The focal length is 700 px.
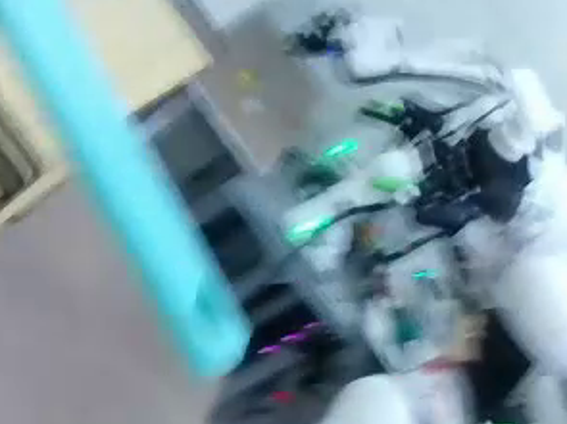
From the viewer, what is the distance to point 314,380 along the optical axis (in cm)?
304.3

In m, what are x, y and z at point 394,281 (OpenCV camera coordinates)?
(0.406, 0.249, 2.508)

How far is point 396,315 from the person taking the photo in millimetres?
2255

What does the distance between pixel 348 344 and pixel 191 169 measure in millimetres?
1564

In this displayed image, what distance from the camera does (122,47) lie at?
58.6 cm

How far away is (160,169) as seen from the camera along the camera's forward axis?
126.23 inches

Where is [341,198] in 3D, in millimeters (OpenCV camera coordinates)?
(173, -41, 2098)

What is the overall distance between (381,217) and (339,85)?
68.0cm

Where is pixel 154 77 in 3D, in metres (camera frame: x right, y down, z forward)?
(-0.114, -0.121, 0.609)

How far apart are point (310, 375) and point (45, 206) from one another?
7.280 feet

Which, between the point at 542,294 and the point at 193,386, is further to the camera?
the point at 193,386

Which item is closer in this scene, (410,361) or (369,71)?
(369,71)

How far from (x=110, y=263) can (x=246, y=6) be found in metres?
1.522

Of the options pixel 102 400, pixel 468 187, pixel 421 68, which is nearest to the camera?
pixel 468 187

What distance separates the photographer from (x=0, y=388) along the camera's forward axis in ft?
2.330

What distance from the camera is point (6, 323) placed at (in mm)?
768

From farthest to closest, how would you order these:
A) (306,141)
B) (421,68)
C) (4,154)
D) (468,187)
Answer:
1. (306,141)
2. (421,68)
3. (468,187)
4. (4,154)

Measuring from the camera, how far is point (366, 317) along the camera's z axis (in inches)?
85.85

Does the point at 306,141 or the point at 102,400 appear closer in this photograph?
the point at 102,400

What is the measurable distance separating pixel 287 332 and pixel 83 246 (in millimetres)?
1864

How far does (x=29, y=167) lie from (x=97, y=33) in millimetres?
228

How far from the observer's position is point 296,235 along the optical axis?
6.770ft

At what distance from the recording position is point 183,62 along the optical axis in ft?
2.246
